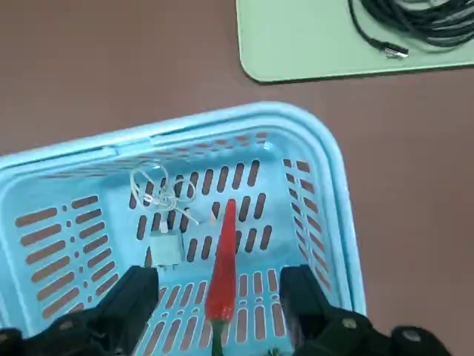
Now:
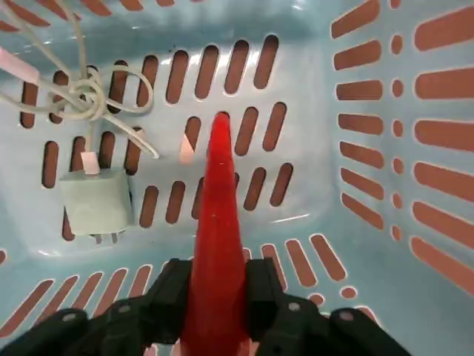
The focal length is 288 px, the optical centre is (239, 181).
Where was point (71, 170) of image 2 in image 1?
[152, 230]
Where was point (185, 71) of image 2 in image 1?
[212, 179]
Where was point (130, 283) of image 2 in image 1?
[182, 294]
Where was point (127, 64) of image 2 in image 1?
[183, 177]
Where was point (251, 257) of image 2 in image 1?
[247, 279]
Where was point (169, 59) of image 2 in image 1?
[203, 173]
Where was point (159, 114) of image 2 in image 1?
[198, 201]
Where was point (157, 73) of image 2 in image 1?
[197, 180]
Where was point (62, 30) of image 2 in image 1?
[154, 165]
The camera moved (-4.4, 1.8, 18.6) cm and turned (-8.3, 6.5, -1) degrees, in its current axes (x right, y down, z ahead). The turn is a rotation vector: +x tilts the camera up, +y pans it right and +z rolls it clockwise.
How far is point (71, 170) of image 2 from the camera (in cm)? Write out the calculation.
Match in image 1: (152, 230)
Lens distortion: small
With the camera's turn undone = (152, 230) rotated by (8.3, -6.5, 1) degrees = (116, 187)
Disparity in x = 116 - 71 = 45 px
Pixels from centre = 116 - 239 = -123 px
Depth = (focal length * move right - pixels from centre * move ahead) / disparity = (288 * (-4.4) - (-123) * 18.6) / 45 = (-1267.2 - (-2287.8)) / 45 = 1020.6 / 45 = 22.7 cm
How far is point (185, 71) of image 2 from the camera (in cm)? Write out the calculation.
Match in image 1: (212, 179)
Lens distortion: small
With the camera's turn undone = (212, 179) rotated by (8.3, -6.5, 1) degrees = (178, 136)
Disparity in y = 136 - 71 = 65 px
Pixels from centre = 136 - 181 = -45 px
Depth = (focal length * move down - pixels from centre * move ahead) / disparity = (288 * 1.8 - (-45) * 18.6) / 65 = (518.4 - (-837)) / 65 = 1355.4 / 65 = 20.9 cm
